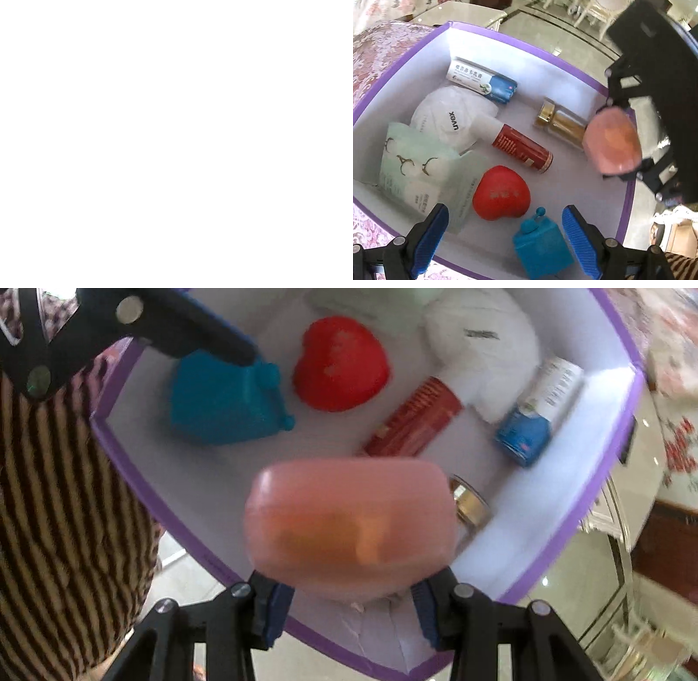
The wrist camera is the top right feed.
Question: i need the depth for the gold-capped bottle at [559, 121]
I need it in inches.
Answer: Around 10.7 in

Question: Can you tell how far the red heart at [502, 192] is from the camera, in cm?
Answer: Around 19.0 cm

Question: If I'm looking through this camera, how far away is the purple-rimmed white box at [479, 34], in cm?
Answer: Around 22.7 cm

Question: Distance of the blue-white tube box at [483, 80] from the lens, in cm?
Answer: Around 26.7 cm

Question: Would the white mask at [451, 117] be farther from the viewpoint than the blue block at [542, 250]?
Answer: Yes

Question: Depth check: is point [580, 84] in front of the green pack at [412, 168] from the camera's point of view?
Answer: No

